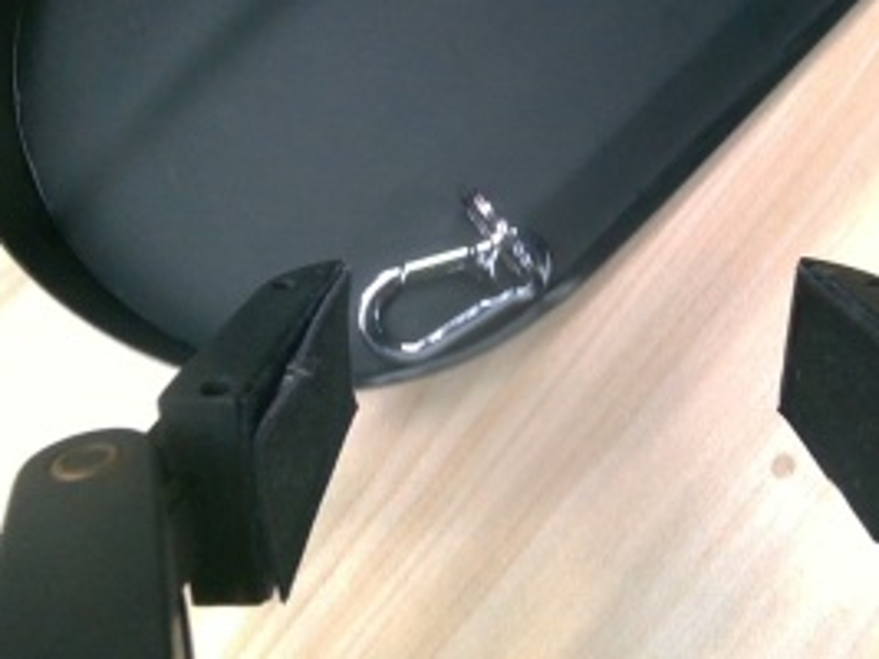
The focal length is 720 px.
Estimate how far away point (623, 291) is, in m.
0.182
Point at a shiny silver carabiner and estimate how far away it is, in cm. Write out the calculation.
Pixel: (508, 248)
Opposite edges: (384, 355), (520, 230)
Apparent size = √((520 − 384)² + (355 − 230)²) = 185 px
Physical size ≈ 4.5 cm
Depth = focal length × physical size / apparent size = 720 × 4.5 / 185 = 17.5 cm
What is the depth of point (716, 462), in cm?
18.1
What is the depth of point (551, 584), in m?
0.173
